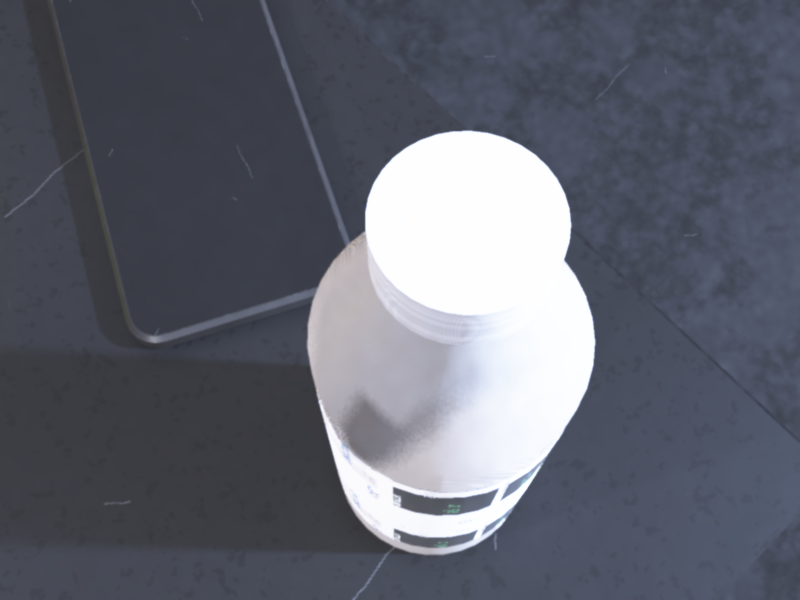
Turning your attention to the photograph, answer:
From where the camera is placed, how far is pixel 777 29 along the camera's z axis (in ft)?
3.661

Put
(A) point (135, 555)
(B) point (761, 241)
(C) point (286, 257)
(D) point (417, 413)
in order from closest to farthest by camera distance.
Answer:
(D) point (417, 413), (A) point (135, 555), (C) point (286, 257), (B) point (761, 241)

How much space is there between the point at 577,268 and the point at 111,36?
7.14 inches

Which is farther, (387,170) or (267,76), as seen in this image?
(267,76)

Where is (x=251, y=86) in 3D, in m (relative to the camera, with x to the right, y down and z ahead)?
(-0.051, -0.073, 0.327)

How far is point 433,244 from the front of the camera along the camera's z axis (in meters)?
0.138

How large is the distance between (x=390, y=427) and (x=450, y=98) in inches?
37.25

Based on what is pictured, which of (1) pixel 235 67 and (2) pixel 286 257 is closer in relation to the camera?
(2) pixel 286 257

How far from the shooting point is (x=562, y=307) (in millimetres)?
165

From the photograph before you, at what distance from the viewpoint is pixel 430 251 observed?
137 mm

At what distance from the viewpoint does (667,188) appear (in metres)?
1.035

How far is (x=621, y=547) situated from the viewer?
0.907 feet

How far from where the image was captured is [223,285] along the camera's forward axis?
29.9 cm

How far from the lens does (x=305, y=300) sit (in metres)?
0.300

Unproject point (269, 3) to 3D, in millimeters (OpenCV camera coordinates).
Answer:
(-48, -109, 350)

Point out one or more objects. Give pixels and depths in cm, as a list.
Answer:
- bottle (448,344): 15.0 cm

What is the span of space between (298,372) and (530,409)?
0.141 m

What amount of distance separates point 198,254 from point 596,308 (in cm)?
12.8
